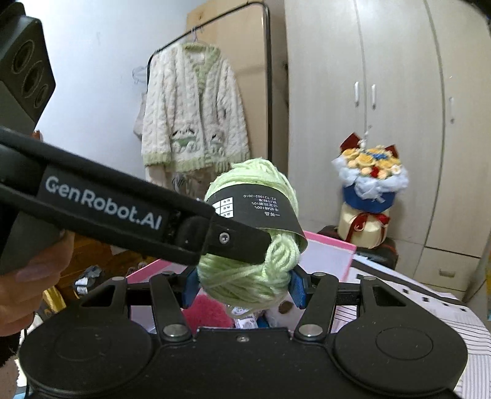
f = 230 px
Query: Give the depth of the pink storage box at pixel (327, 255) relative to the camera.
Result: ~0.321 m
